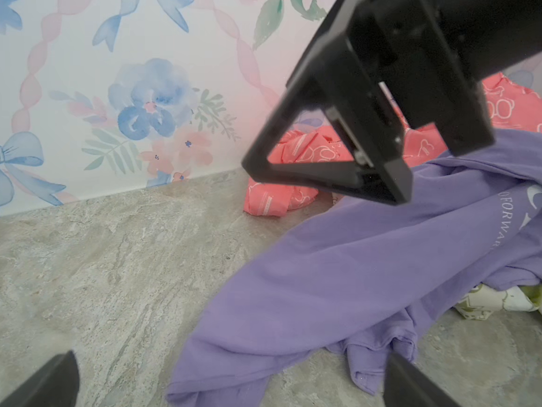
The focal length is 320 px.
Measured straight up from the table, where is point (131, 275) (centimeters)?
0.0
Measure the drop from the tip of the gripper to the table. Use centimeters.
23.1
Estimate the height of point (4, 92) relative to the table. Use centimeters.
18.6
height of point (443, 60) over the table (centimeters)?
29.6
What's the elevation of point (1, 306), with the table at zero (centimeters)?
0.0
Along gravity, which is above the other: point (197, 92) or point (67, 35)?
point (67, 35)
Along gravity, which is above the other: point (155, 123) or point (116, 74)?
point (116, 74)
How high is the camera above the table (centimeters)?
32.5
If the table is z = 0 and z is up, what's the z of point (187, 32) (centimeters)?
24.3
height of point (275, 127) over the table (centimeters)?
26.5
